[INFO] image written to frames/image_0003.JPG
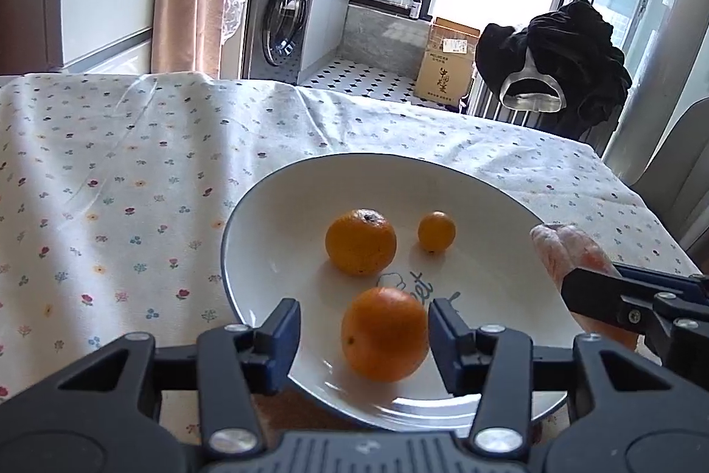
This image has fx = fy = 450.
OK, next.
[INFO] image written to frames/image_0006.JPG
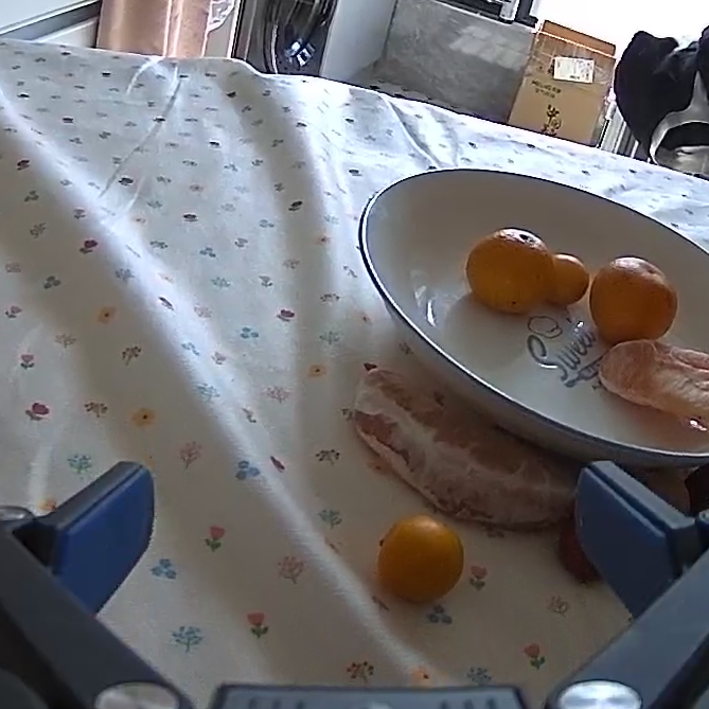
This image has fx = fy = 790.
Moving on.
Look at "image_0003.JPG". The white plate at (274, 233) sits 9.9 inches from the camera.
